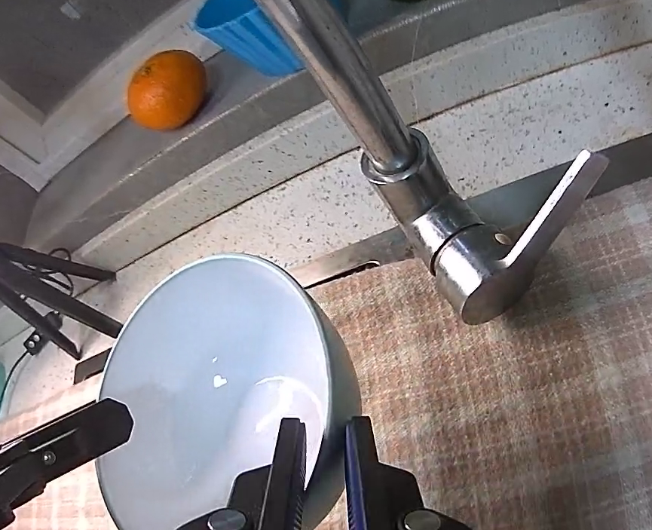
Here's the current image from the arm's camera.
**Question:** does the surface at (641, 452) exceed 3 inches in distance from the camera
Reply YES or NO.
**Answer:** YES

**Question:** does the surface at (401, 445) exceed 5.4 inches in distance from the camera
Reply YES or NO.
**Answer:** YES

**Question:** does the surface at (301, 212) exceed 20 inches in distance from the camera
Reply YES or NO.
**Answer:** NO

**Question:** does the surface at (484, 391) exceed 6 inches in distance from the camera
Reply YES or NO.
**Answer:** YES

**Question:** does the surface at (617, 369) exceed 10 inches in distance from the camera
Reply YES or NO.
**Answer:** NO

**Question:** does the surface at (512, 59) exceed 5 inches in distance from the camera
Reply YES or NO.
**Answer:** YES

